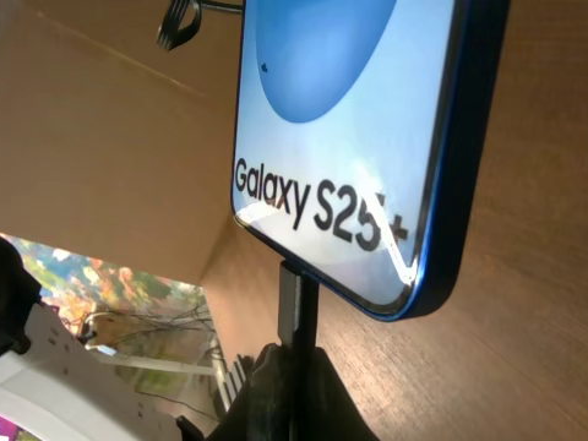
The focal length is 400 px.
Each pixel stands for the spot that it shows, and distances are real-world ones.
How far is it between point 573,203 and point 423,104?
11.72 inches

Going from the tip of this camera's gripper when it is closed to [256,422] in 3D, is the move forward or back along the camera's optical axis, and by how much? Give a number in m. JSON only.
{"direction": "back", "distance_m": 0.035}

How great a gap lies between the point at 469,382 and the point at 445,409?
3.2cm

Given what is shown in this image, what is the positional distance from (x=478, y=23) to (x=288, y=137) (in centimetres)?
4.3

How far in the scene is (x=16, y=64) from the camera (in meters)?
0.67

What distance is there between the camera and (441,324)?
34.5 centimetres

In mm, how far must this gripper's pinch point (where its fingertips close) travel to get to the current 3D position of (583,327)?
248

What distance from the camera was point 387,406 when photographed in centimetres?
36.7

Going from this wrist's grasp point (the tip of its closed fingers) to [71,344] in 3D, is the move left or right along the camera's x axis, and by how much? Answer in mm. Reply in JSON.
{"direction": "left", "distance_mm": 173}

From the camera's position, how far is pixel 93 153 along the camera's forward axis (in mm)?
757

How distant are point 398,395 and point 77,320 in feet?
7.52

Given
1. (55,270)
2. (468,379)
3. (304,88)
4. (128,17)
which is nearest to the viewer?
(304,88)

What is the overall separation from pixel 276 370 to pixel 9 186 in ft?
2.75

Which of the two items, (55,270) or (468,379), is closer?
(468,379)

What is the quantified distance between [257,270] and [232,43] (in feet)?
1.45

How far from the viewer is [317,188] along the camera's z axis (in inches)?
2.81

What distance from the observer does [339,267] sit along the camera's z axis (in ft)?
0.21

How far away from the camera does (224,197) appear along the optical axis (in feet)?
2.87

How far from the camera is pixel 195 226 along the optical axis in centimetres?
87.5

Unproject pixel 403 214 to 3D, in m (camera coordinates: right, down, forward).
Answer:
(0.015, -0.001, 0.053)

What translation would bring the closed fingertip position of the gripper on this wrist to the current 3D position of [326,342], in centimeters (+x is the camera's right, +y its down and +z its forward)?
(3.7, 11.0, 37.5)

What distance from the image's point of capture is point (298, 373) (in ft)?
0.26

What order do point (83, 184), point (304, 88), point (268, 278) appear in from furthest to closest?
point (83, 184) > point (268, 278) > point (304, 88)

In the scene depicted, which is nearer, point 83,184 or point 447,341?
point 447,341

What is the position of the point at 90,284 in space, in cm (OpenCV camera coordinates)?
(-115.2, 36.4, 226.1)

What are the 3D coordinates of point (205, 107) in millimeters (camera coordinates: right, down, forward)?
(-177, -227, 797)

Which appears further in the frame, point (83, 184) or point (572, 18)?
point (83, 184)
